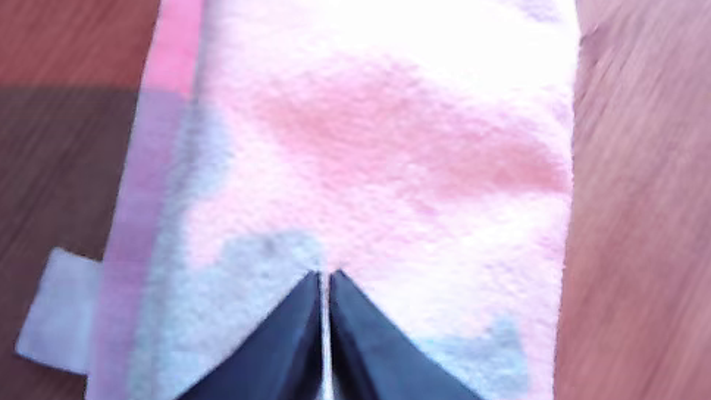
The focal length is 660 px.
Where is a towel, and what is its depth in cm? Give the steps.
Pixel: (356, 99)
Edges: (141, 95), (572, 116)
Size in pixels = sqrt((572 - 141)^2 + (116 - 95)^2) = 432 px
Physical size: about 12.9 cm
Distance = focal length * physical size / size in pixels = 660 * 12.9 / 432 = 19.7 cm
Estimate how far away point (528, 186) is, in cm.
18.9
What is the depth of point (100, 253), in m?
0.191
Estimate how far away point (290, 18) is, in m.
0.188
